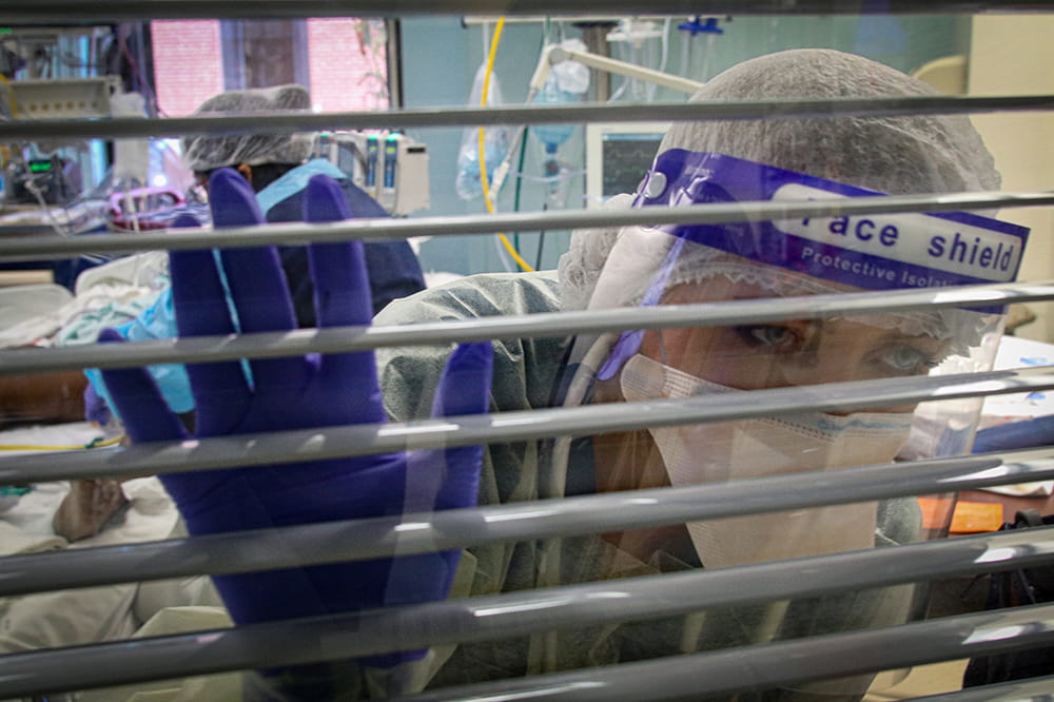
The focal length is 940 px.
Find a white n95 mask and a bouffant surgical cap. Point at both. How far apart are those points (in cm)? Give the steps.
White n95 mask: at (763, 462), depth ≈ 47.1 cm
Bouffant surgical cap: at (816, 141), depth ≈ 46.4 cm
Difference in the image plane ≈ 16.1 cm
Depth difference = 47.1 - 46.4 = 0.7 cm
Distance = √(difference in the image plane² + depth difference²) = √(16.1² + 0.7²) = 16.1 cm
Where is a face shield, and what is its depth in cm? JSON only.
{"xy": [791, 359], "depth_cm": 46.4}
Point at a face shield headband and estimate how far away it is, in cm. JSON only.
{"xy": [818, 237], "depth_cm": 41.8}
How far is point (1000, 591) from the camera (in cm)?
54.9
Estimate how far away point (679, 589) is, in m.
0.38
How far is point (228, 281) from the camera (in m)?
0.37
